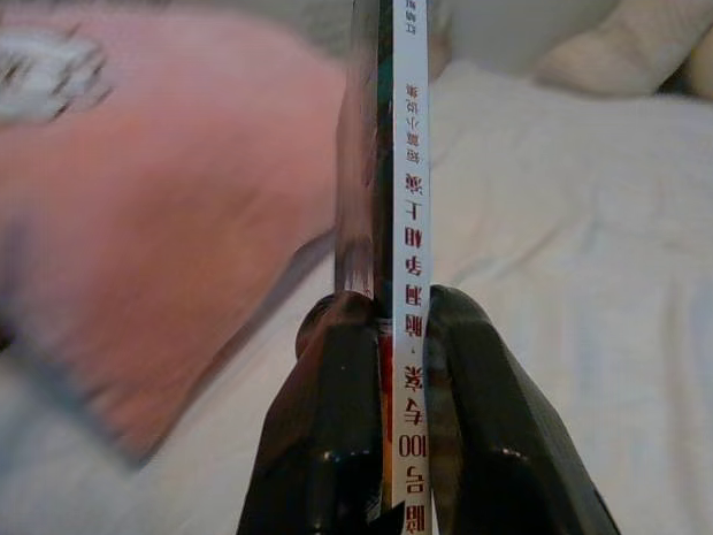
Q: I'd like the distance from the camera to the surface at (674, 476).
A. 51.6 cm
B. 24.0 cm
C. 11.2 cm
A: B
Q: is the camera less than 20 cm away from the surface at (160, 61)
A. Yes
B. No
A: B
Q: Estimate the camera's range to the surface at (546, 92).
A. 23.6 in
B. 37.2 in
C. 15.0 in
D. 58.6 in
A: B
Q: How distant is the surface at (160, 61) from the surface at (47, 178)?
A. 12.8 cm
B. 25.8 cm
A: A
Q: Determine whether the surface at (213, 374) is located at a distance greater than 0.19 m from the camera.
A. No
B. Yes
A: B
